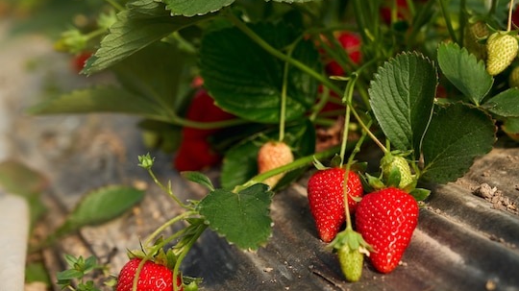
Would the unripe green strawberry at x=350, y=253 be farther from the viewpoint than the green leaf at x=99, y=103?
No
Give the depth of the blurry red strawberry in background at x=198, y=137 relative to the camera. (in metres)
Looks like 0.662 metres.
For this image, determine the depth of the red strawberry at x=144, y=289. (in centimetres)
About 47.0 centimetres.
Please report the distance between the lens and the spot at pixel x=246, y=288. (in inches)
That's 19.6 inches.
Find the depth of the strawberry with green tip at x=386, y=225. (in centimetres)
That's 45.1 centimetres.
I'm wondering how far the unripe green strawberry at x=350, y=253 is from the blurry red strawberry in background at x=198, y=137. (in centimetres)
Approximately 23.9 centimetres.
